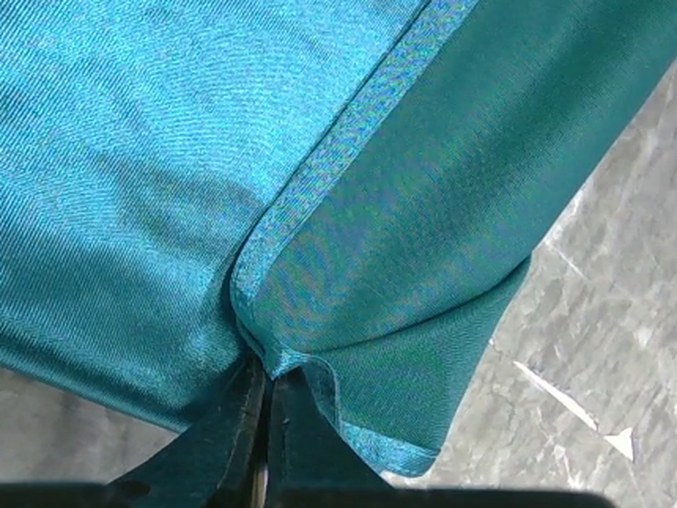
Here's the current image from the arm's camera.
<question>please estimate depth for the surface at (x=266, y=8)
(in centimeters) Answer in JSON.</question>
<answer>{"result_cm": 13.0}</answer>
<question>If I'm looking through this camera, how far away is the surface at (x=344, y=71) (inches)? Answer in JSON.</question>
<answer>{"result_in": 5.6}</answer>
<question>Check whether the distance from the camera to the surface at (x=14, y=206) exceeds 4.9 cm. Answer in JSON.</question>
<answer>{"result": true}</answer>
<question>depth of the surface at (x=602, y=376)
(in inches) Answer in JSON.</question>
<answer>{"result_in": 9.2}</answer>
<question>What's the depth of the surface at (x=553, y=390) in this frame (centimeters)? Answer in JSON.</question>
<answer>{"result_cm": 22.2}</answer>
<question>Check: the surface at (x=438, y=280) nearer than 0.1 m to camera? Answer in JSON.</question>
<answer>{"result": false}</answer>
